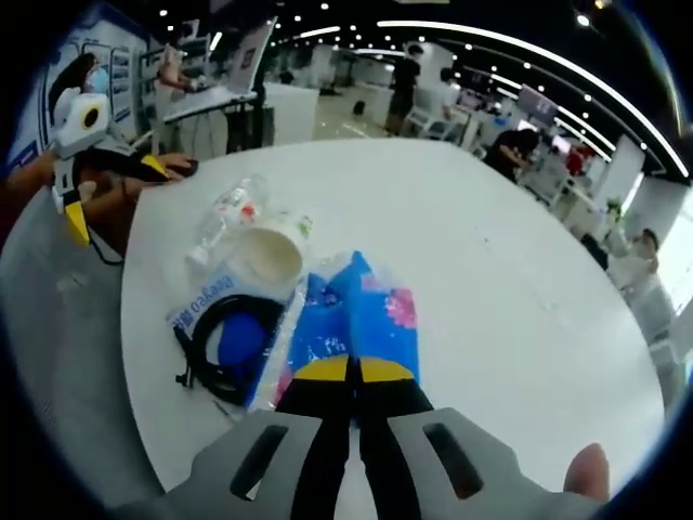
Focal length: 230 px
Query: How far is the blue packet seen at (356, 324) from where the picture was taken? Report lengths in cm.
Result: 13.4 cm
Query: Which has the lower depth value, the spot at pixel (447, 75) or the spot at pixel (484, 414)?
Result: the spot at pixel (484, 414)
Query: What's farther from the viewpoint: the spot at pixel (293, 72) or the spot at pixel (498, 137)?
Result: the spot at pixel (293, 72)
Query: what depth is the spot at pixel (522, 348) at
Report lengths in cm.
Result: 23.4 cm
Query: Depth of the spot at pixel (305, 60) from the viewer? Report lengths in cm.
Result: 341.0 cm
Query: distance from camera to the spot at pixel (326, 170)? Report lengths in cm.
Result: 47.5 cm
